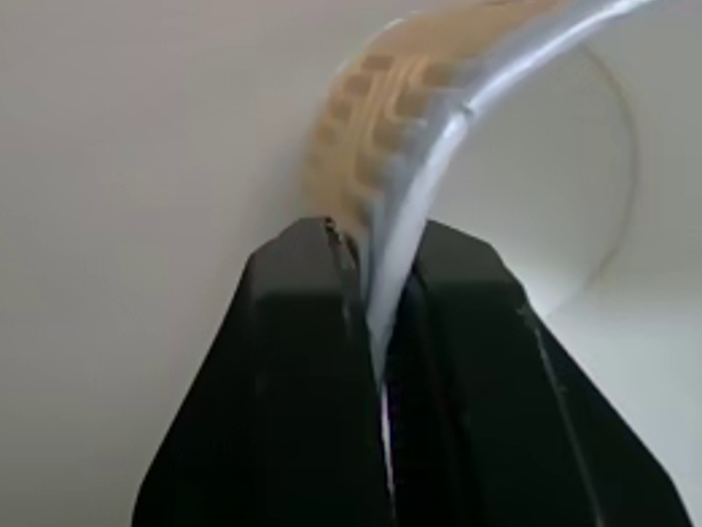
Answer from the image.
<question>The surface at (160,79): how much farther than the surface at (364,259)? (Unit: m)</question>
<answer>0.113</answer>
<question>Range to the surface at (39,28)? (Unit: m)</question>
<answer>0.184</answer>
<question>If I'm looking through this camera, how far away is the surface at (203,114)? (Unit: m)</question>
<answer>0.198</answer>
<question>How far into the scene is the surface at (453,111), counting from the camera? (Unit: m)</question>
<answer>0.077</answer>
<question>From the camera, how far is the surface at (264,200)? (Unit: m)</question>
<answer>0.207</answer>
<question>Tell me if the surface at (504,361) is beyond 0.03 meters from the camera.</question>
<answer>Yep</answer>
<question>Based on this photo, what's the distance between the surface at (364,259) and the surface at (504,361)? (Unit: m)</question>
<answer>0.015</answer>
